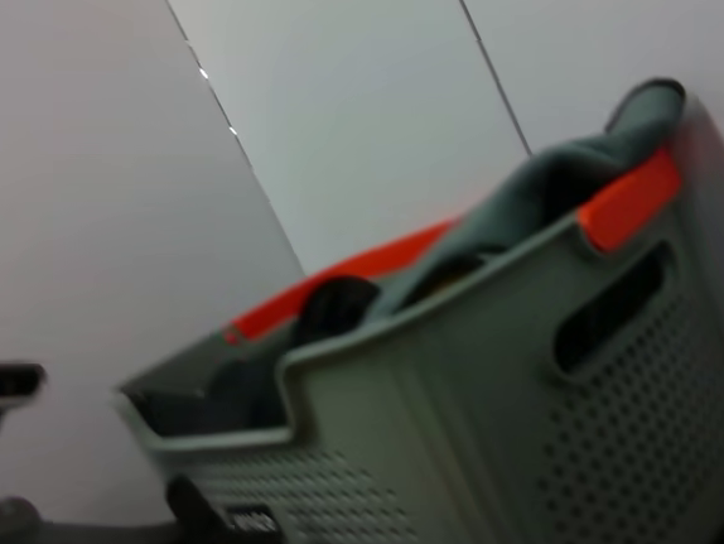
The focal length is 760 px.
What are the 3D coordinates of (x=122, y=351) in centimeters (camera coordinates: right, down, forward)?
(-23.3, 7.8, 75.8)

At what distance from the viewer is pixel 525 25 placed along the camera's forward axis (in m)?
0.48

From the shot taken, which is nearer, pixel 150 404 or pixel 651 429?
pixel 651 429

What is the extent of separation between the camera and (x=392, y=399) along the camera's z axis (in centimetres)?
30.8

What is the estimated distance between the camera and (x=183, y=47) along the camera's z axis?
2.754ft

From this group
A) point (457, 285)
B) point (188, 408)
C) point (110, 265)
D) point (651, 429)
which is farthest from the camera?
point (110, 265)

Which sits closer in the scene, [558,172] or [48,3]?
[558,172]

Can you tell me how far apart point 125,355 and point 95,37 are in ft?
1.07

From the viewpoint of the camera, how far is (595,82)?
461mm

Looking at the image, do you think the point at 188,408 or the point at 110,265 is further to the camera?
the point at 110,265

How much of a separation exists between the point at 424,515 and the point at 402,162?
14.48 inches

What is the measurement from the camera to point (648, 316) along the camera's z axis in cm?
37.2

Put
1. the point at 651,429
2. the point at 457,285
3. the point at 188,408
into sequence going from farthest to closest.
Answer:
the point at 188,408 → the point at 651,429 → the point at 457,285

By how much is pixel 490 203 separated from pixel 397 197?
292 mm

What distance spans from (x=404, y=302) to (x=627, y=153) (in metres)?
0.14

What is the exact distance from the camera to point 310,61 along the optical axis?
68.0cm

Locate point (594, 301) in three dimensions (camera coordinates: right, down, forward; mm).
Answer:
(109, 14, 355)

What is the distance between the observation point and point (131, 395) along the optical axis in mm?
511

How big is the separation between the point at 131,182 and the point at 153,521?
334 millimetres

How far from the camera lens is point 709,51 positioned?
40.0 cm

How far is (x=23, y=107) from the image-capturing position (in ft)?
2.45

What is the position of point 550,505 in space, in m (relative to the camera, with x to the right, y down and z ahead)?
(0.079, 0.098, 0.320)

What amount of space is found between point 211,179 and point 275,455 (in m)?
0.51
